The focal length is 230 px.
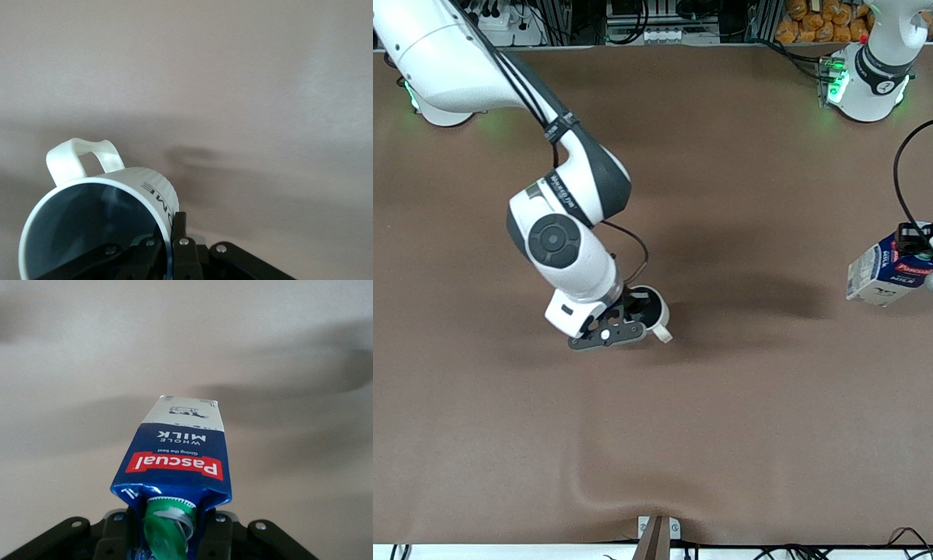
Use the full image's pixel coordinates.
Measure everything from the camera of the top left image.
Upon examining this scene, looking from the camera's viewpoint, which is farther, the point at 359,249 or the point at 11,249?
the point at 11,249

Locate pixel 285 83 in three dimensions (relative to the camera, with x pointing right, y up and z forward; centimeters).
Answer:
(10.7, 6.3, 24.6)

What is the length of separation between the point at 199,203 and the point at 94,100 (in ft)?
0.60

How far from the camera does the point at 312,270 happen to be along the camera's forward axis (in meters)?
0.26

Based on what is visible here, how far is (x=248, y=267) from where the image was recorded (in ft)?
0.31

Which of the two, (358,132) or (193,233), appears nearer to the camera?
(358,132)

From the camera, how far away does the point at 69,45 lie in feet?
0.92

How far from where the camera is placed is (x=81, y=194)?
171 millimetres

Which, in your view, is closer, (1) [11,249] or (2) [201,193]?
(2) [201,193]

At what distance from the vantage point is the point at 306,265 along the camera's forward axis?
0.26 m

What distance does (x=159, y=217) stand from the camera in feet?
0.42

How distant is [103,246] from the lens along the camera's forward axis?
0.11m

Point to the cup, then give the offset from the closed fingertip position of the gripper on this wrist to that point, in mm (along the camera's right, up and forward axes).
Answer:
(88, 224), offset (-70, -9, 19)

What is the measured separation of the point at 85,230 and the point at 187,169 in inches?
5.10

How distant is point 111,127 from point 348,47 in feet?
0.92

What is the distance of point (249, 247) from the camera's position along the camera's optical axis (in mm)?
270

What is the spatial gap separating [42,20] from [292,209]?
1.257ft

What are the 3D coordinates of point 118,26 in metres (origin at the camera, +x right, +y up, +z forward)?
(-0.084, 0.137, 0.269)
